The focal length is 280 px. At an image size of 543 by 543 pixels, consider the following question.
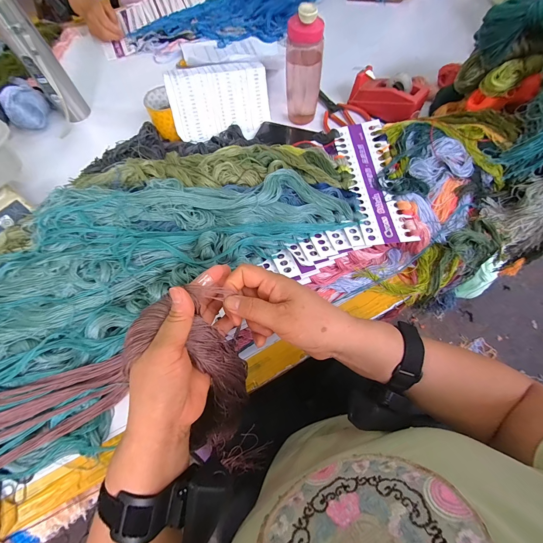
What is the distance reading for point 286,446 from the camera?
418 millimetres

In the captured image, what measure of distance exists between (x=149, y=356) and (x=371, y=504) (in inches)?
7.81

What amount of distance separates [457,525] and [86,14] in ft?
4.030

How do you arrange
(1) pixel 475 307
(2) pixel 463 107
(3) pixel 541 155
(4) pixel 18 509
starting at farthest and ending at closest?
(1) pixel 475 307 > (2) pixel 463 107 > (3) pixel 541 155 > (4) pixel 18 509

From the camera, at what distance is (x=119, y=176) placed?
46.0cm

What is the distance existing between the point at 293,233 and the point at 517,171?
39.8 centimetres

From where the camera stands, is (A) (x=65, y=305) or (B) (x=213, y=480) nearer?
(B) (x=213, y=480)

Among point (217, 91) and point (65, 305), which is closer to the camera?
point (65, 305)

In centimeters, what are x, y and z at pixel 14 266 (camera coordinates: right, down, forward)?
(-36.9, -0.7, 39.6)

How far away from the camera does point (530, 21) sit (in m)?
0.417

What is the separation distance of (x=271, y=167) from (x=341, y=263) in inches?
7.74

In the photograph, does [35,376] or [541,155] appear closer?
[35,376]

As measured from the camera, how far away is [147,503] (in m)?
0.213

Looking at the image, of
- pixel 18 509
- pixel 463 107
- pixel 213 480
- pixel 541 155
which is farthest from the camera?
pixel 463 107

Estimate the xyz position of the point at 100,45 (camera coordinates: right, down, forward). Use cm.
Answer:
(-49.2, -65.1, 79.3)

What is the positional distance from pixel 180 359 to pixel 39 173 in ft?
2.004

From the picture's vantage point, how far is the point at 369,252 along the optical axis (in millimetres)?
437

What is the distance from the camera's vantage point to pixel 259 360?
405 mm

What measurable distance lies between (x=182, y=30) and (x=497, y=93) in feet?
2.727

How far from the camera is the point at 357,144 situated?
19.16 inches

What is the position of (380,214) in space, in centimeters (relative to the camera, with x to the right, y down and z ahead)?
(17.2, -9.0, 43.3)

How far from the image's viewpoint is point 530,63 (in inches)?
17.70

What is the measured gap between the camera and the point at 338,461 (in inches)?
9.71
